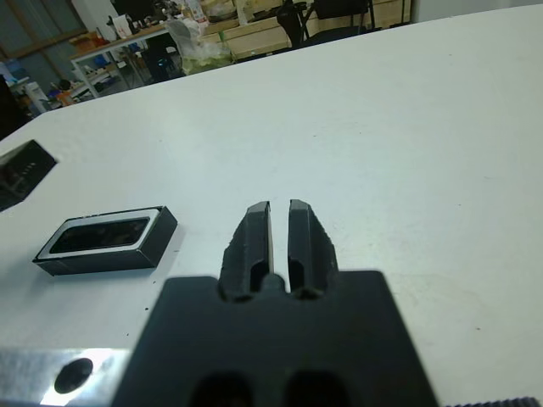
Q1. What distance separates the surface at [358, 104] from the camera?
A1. About 31.3 centimetres

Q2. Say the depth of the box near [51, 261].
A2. About 20.1 centimetres

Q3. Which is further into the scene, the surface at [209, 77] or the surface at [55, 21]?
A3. The surface at [55, 21]

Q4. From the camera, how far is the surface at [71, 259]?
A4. About 19.8 centimetres

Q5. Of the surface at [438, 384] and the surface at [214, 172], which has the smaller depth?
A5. The surface at [438, 384]

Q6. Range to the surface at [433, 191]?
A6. About 18.7 centimetres

